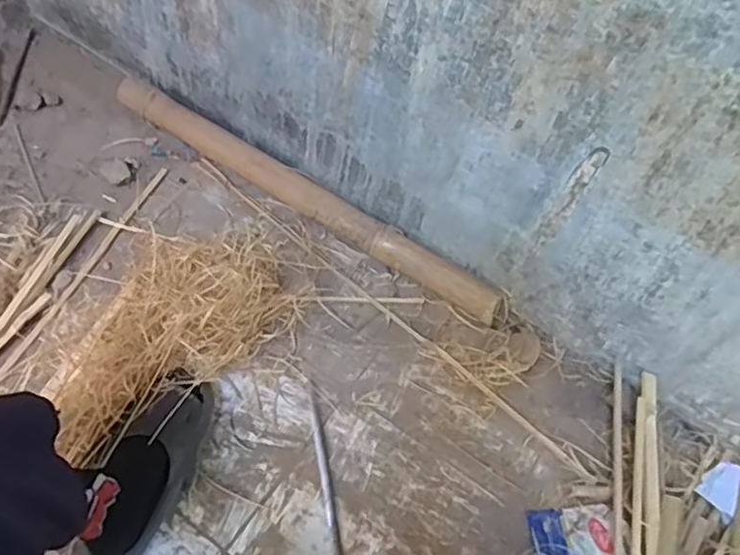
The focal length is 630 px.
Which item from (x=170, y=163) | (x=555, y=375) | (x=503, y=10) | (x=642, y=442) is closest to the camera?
(x=503, y=10)

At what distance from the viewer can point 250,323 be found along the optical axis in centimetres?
100.2

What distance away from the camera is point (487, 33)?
0.807 metres

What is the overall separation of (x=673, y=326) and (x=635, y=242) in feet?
0.540

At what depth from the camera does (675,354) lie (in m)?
1.008

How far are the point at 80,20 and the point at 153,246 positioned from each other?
67.9cm

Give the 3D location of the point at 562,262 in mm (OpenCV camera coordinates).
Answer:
(302, -24, 1007)

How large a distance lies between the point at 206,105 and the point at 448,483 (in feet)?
2.864

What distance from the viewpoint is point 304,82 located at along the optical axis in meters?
1.060

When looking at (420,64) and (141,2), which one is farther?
(141,2)

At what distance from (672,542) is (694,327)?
1.016ft

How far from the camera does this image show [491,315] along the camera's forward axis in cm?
111.2

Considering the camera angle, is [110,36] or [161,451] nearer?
[161,451]

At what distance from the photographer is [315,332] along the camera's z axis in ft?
3.517

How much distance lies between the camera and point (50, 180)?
1178 millimetres

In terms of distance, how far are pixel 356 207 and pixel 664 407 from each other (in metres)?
0.642

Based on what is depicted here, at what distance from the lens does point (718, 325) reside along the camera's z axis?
920mm

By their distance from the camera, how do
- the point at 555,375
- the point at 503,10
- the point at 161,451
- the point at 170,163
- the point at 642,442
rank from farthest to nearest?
the point at 170,163 > the point at 555,375 > the point at 642,442 > the point at 161,451 > the point at 503,10

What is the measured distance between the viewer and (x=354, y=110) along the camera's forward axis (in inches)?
40.96

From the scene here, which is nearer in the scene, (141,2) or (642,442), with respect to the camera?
(642,442)

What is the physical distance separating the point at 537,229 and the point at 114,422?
686 millimetres

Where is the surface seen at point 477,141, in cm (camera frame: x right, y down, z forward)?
(15.7, -20.0, 93.5)

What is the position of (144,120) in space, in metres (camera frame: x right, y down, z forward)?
(-0.464, -0.324, 1.268)
